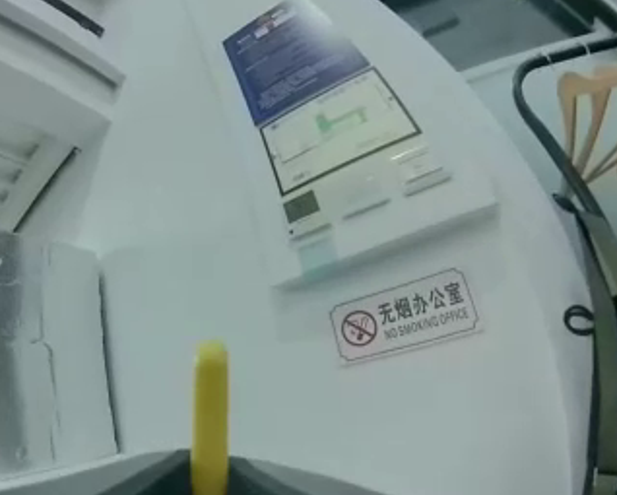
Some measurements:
From the camera's point of view, is the brush seen at (208, 404) or pixel (480, 379) farther away?
=> Pixel (480, 379).
What distance is pixel (323, 365) from the camera at?
=> 21.1 in.
depth of pixel (443, 290)
=> 20.4 in.
Which sits closer to the camera, pixel (342, 90) or pixel (183, 193), in this frame?
=> Pixel (342, 90).
Say the depth of pixel (321, 148).
=> 25.0 in.
Pixel (480, 379) from the brush seen at (208, 404), distance?
=> 19.9 in.
Report the depth value at pixel (278, 373).
=> 21.9 in.
